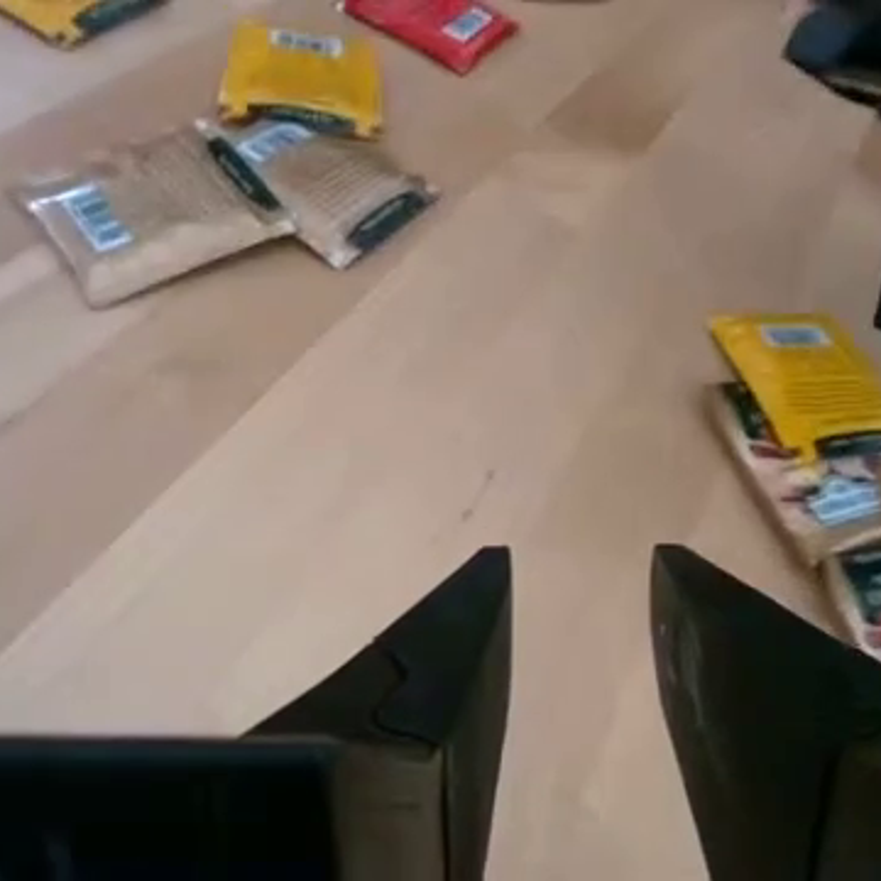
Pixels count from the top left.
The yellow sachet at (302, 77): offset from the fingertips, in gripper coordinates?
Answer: Left by 9.9cm; up by 9.0cm; forward by 27.3cm.
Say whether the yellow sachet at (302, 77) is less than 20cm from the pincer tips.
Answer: No.
